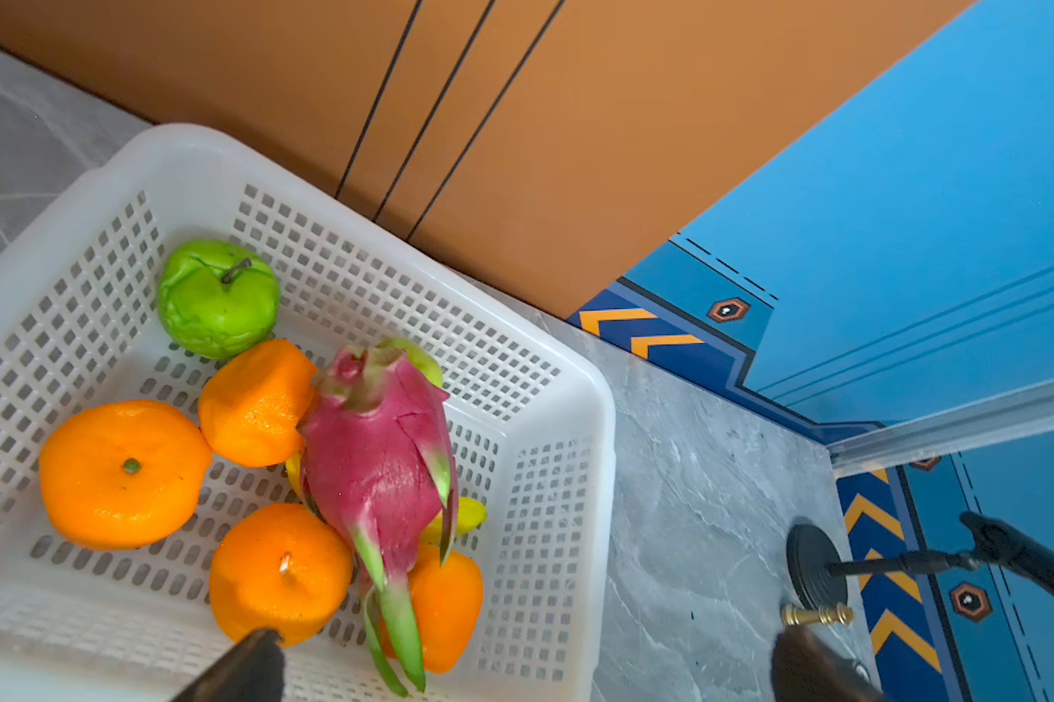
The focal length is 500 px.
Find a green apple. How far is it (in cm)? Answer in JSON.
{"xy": [218, 307], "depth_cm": 29.7}
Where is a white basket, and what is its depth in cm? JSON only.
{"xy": [598, 411], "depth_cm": 40.3}
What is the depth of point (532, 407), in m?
0.435
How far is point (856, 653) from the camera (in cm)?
68.7
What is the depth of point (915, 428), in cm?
77.7
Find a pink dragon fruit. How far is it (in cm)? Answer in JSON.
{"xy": [382, 458], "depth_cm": 27.0}
